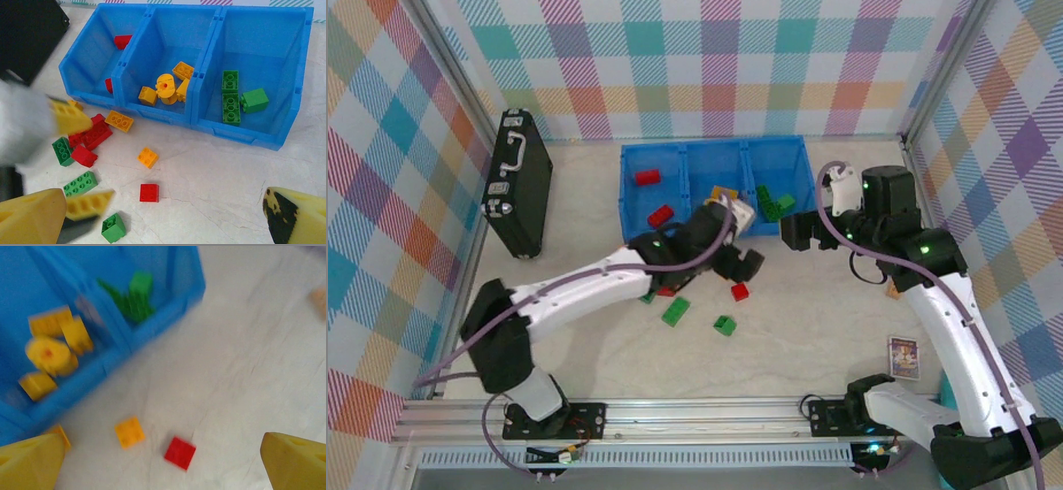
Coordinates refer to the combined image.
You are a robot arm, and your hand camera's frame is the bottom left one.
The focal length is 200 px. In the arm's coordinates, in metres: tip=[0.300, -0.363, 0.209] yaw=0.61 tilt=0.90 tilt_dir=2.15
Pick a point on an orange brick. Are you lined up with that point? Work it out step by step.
Orange brick: pixel (128, 432)
Spot straight below the gripper: (156, 456)
Gap right in the picture: about -0.036 m
Gap up in the picture: about 0.029 m
Picture right, in the arm's axes = (cos(yaw), sin(yaw)) = (cos(0.61), sin(0.61)) = (0.820, 0.573)
Picture up, in the arm's axes = (-sin(yaw), cos(yaw)) = (-0.573, 0.820)
Move = gap right * picture right + gap up * picture up = -0.036 * (0.820, 0.573) + 0.029 * (-0.573, 0.820) = (-0.046, 0.003) m
Goal = tip + move = (0.300, -0.363) + (-0.046, 0.003) = (0.254, -0.360) m
Length of the move = sqrt((-0.046)^2 + 0.003^2) = 0.046 m
Lined up (within 0.02 m)? 0.046 >= 0.02, so no
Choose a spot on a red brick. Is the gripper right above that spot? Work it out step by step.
Red brick: pixel (179, 453)
Spot straight below the gripper: (156, 456)
Gap right in the picture: about 0.028 m
Gap up in the picture: about 0.004 m
Picture right, in the arm's axes = (cos(yaw), sin(yaw)) = (cos(0.61), sin(0.61)) = (0.820, 0.573)
Picture up, in the arm's axes = (-sin(yaw), cos(yaw)) = (-0.573, 0.820)
Move = gap right * picture right + gap up * picture up = 0.028 * (0.820, 0.573) + 0.004 * (-0.573, 0.820) = (0.021, 0.019) m
Goal = tip + move = (0.300, -0.363) + (0.021, 0.019) = (0.321, -0.344) m
Length of the move = sqrt(0.021^2 + 0.019^2) = 0.028 m
Lined up (within 0.02 m)? 0.028 >= 0.02, so no
